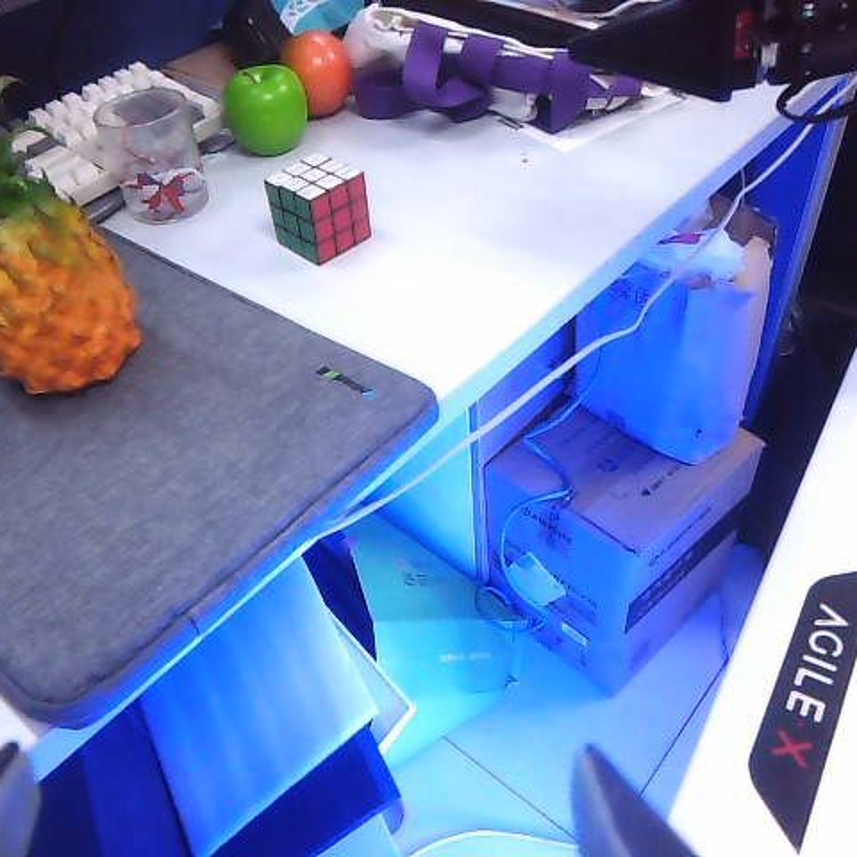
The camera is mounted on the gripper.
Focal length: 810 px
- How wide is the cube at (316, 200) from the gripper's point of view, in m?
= 0.079
